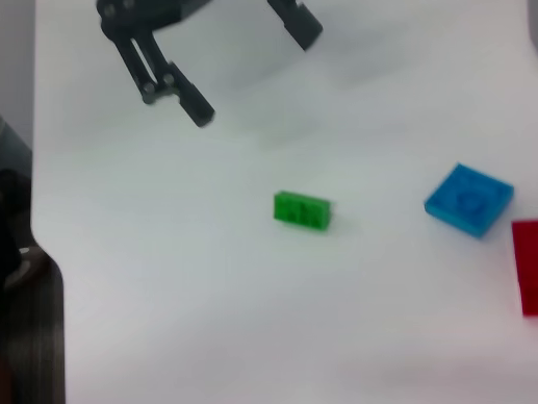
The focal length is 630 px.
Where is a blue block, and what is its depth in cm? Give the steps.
Pixel: (469, 200)
Endpoints: (455, 226), (481, 174)
Size in the image = sqrt((481 - 455)^2 + (226 - 174)^2) = 58 px
Real size: about 3.2 cm
Depth = focal length * real size / size in the image = 630 * 3.2 / 58 = 34.8 cm
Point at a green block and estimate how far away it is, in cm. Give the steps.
Pixel: (293, 208)
Endpoints: (275, 204), (330, 216)
Size in the image = sqrt((330 - 275)^2 + (216 - 204)^2) = 56 px
Real size: about 3.2 cm
Depth = focal length * real size / size in the image = 630 * 3.2 / 56 = 36.0 cm
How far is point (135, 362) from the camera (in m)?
0.347
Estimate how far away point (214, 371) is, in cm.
32.7
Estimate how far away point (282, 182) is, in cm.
39.0
